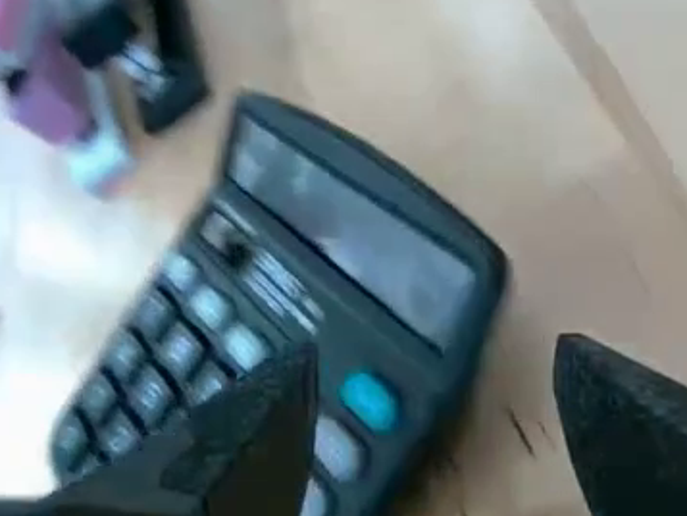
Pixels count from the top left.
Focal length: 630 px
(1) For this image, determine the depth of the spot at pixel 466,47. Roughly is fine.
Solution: 0.23 metres
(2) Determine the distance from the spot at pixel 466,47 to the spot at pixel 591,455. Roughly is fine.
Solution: 0.17 metres
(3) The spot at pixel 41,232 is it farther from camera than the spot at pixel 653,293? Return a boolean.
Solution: true
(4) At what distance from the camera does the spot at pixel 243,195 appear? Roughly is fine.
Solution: 0.18 metres
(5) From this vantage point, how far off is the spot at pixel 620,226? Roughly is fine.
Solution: 0.17 metres
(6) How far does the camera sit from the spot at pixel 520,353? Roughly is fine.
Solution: 0.16 metres
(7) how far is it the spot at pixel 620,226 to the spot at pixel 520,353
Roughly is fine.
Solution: 0.04 metres
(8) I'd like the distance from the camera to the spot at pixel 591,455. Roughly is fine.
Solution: 0.09 metres
